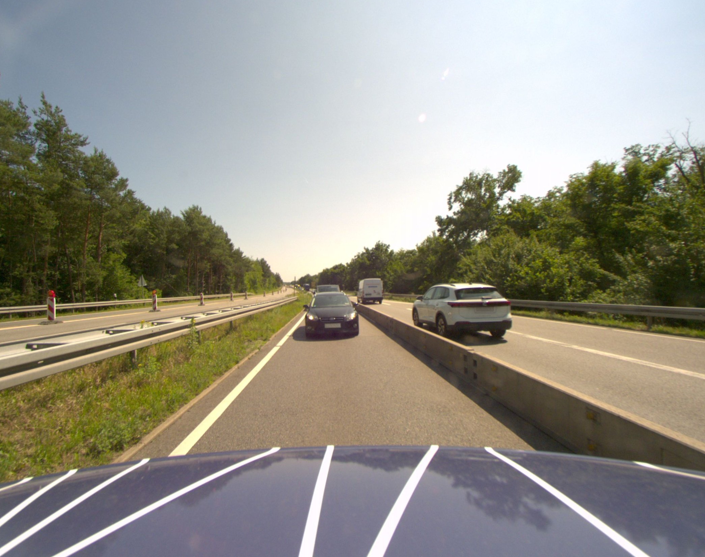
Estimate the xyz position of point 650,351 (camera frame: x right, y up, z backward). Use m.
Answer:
(7.04, -1.77, -7.83)

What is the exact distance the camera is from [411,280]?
2749 inches

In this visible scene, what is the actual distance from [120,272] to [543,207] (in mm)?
43042

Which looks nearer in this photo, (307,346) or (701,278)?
(307,346)

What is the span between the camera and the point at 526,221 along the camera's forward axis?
31550 mm

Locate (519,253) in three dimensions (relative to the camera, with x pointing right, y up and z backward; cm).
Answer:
(1168, 170, -2295)

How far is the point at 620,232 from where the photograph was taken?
2653cm

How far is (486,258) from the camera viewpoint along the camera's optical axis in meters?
24.2

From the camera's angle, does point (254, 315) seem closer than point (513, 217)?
Yes

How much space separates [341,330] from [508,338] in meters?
4.70

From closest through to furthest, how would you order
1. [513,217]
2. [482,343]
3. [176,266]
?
[482,343] → [513,217] → [176,266]

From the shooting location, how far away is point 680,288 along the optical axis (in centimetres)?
1213

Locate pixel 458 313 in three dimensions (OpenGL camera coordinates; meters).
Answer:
(2.63, -0.91, -7.99)

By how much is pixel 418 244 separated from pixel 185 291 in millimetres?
46190

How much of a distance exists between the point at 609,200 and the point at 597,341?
22593 mm

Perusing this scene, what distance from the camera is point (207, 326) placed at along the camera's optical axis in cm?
726

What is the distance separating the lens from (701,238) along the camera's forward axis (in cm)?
1225

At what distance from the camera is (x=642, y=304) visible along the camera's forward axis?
1376 centimetres

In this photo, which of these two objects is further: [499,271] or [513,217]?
[513,217]

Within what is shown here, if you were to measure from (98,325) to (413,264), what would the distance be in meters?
59.7

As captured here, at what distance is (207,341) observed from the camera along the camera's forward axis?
764 centimetres

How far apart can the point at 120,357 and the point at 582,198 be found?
32171mm

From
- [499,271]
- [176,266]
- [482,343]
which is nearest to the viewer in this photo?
[482,343]
